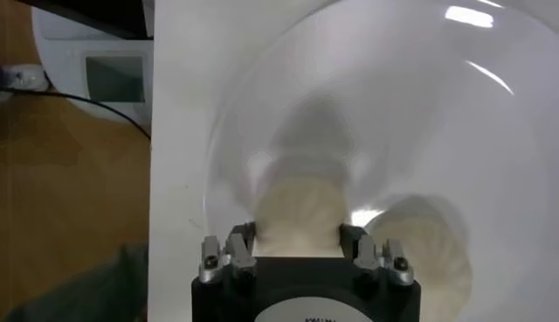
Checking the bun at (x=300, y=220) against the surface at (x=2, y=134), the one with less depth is the bun at (x=300, y=220).
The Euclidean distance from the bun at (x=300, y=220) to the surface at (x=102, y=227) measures 44 inches.
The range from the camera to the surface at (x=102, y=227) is 43 inches.
